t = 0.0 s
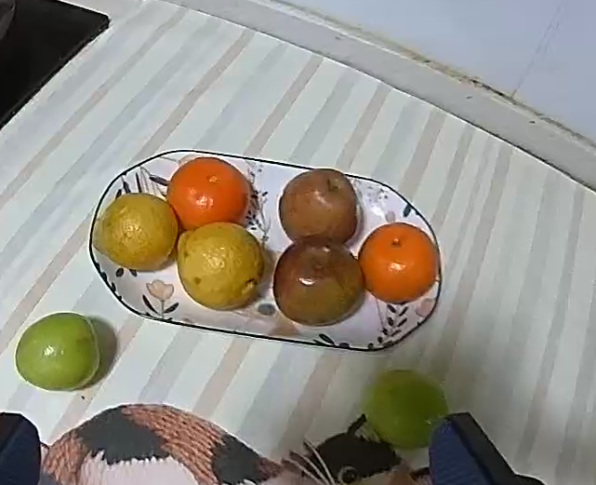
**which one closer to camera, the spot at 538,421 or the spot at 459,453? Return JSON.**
{"value": "spot at 459,453"}

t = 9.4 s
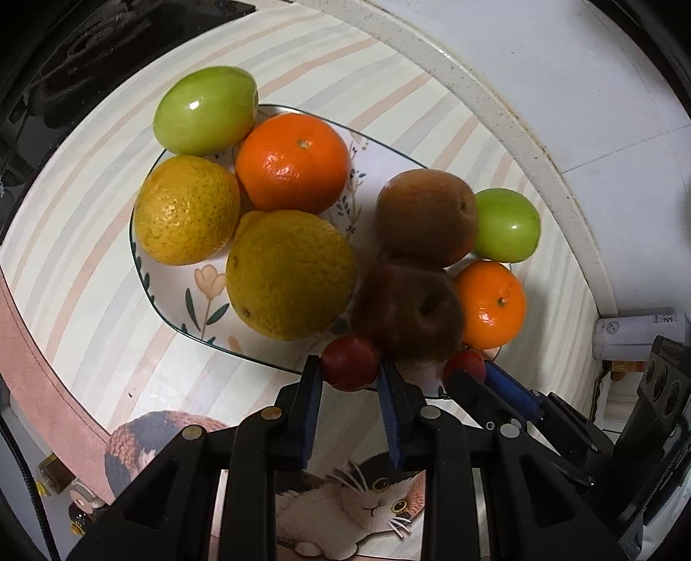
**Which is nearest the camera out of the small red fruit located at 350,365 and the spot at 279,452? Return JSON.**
{"value": "spot at 279,452"}

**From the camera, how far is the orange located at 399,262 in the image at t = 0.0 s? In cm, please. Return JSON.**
{"value_cm": 42.0}

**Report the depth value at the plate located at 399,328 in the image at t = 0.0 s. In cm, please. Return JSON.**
{"value_cm": 42.9}

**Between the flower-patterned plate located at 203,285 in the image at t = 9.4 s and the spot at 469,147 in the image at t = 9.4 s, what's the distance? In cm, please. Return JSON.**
{"value_cm": 28.5}

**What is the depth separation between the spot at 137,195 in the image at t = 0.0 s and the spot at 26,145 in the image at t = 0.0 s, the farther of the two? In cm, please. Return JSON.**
{"value_cm": 8.3}

